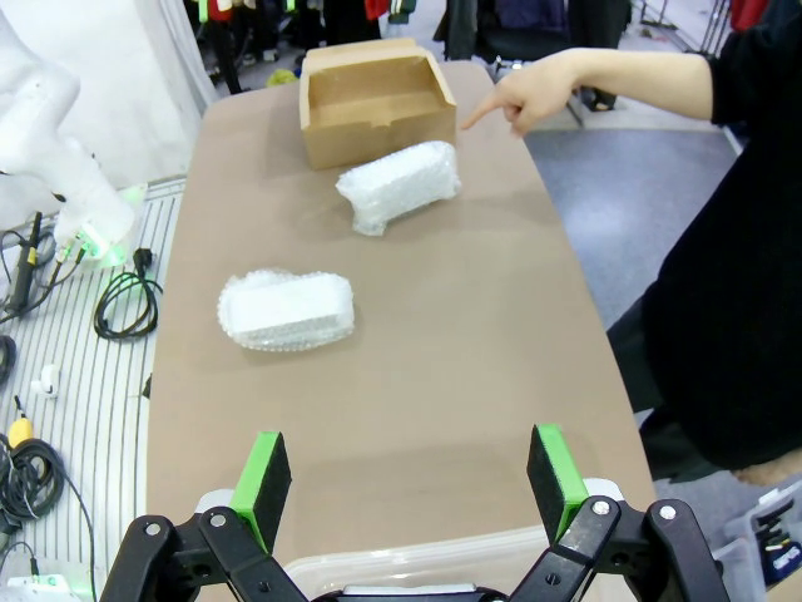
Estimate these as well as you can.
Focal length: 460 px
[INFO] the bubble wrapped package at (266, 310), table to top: 8.6 cm
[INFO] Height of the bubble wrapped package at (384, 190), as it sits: 8.3 cm
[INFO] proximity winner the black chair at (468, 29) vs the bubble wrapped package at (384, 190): the bubble wrapped package
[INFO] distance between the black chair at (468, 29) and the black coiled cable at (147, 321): 195.9 cm
